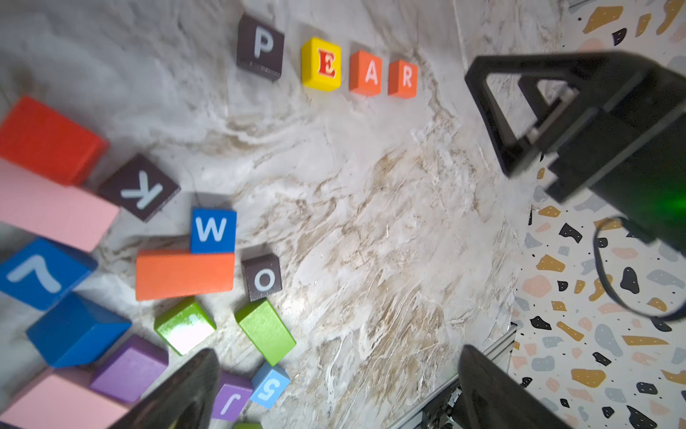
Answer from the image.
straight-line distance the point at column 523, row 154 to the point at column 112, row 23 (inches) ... 9.9
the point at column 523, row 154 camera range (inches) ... 5.7
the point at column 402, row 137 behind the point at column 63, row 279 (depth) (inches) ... 6.1
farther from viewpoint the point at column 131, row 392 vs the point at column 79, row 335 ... point at column 131, row 392
